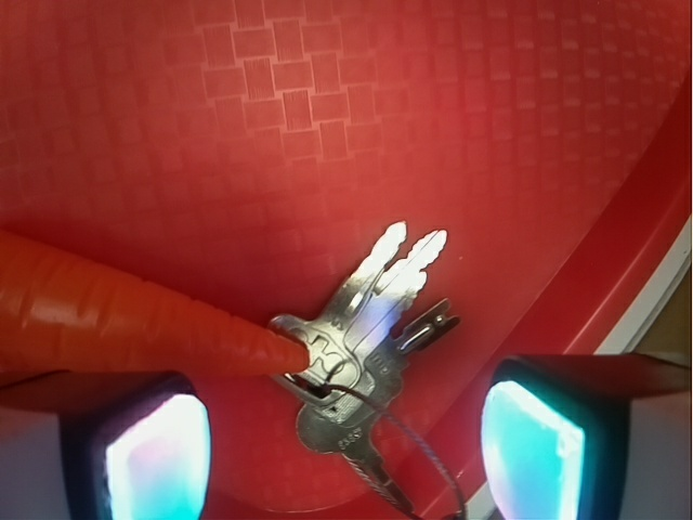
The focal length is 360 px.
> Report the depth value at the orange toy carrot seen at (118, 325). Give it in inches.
Approx. 2.9 in
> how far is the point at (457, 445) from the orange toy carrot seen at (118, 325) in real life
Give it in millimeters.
Approx. 105 mm
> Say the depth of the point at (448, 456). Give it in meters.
Approx. 0.113 m
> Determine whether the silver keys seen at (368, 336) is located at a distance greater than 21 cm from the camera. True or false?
False
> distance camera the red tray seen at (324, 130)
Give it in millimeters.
Approx. 93 mm
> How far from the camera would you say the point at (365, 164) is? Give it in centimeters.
Approx. 9.7 cm
